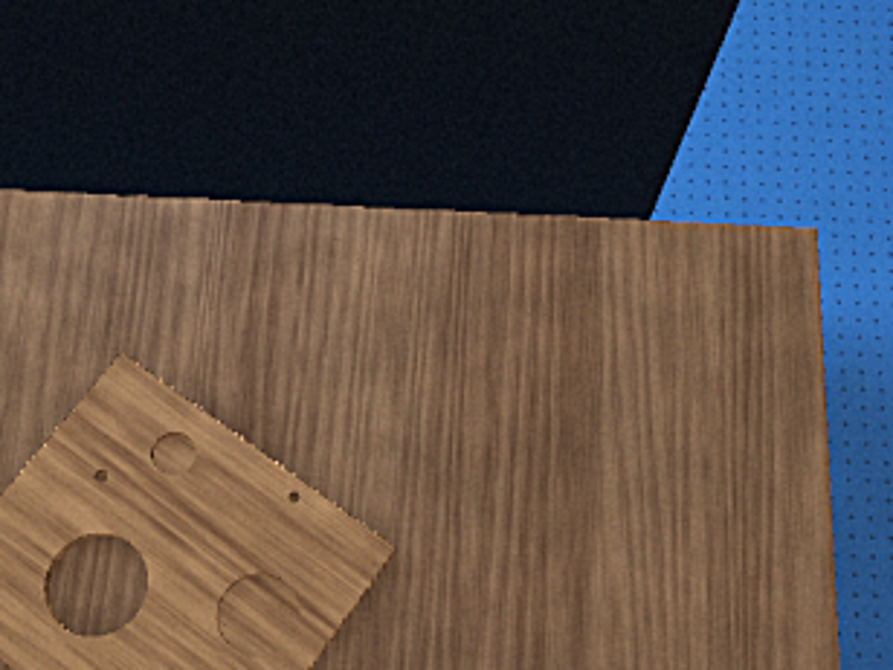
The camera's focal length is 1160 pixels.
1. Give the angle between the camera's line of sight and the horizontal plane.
69 degrees.
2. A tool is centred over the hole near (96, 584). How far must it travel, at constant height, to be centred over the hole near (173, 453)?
3.1 in.
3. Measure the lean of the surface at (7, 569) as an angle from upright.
90 degrees.
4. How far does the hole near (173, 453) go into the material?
0.2 in.
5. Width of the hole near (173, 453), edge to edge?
1.0 in.
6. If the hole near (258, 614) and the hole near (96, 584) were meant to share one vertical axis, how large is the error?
3.4 in.
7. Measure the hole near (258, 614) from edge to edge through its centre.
1.7 in.
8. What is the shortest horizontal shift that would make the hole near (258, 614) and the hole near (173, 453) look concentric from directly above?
3.9 in.
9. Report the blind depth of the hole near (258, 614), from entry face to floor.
0.2 in.
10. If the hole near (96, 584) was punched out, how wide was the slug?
2.1 in.
